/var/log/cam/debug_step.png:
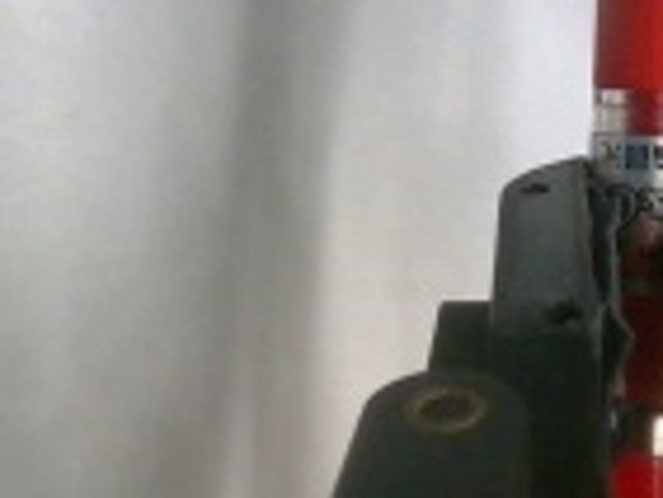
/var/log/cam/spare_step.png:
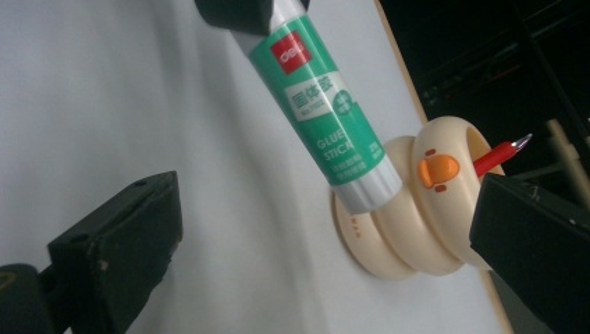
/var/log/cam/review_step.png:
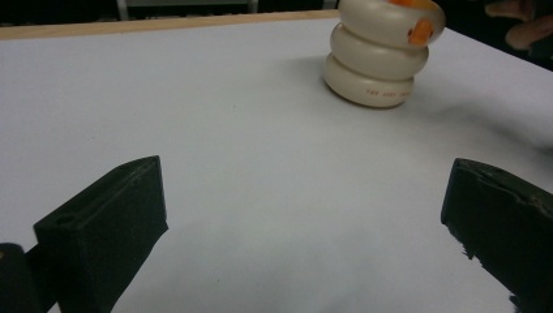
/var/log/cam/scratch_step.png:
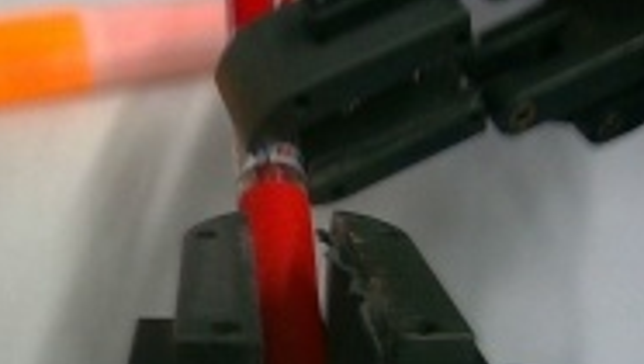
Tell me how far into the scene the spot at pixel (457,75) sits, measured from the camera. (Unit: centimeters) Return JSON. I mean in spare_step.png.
{"result_cm": 181}
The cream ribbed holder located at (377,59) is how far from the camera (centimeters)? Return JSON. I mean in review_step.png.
{"result_cm": 27}
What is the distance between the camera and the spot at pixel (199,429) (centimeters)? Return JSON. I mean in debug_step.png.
{"result_cm": 16}
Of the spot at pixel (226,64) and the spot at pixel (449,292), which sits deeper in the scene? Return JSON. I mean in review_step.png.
{"result": "spot at pixel (226,64)"}
